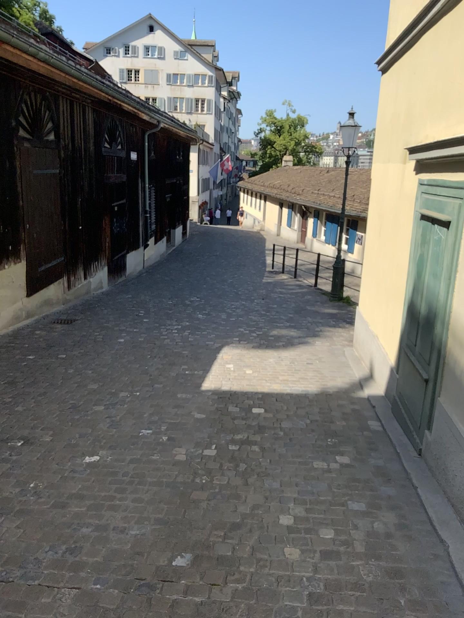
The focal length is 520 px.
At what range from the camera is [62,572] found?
2334 millimetres

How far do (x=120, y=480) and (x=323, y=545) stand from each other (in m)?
1.33

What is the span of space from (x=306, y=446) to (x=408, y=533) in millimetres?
1172

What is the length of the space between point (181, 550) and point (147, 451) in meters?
1.22

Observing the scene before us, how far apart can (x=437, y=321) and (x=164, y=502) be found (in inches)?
80.0

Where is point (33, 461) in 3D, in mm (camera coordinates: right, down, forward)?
(-1348, 1043, 3500)

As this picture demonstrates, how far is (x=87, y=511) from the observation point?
9.33 ft

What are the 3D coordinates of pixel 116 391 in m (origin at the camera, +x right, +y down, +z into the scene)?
(-1.12, 0.81, 4.96)

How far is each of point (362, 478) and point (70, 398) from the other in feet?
9.02

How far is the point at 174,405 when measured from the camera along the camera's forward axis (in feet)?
15.2

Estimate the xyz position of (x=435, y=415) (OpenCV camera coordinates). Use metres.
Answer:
(1.27, 0.68, 3.24)

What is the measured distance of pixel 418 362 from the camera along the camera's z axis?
147 inches

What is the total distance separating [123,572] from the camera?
2334 millimetres

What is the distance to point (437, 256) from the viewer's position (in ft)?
11.4

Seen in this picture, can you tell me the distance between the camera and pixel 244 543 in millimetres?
2566

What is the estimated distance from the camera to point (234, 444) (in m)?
3.81

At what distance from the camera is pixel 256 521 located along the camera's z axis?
2.76 metres
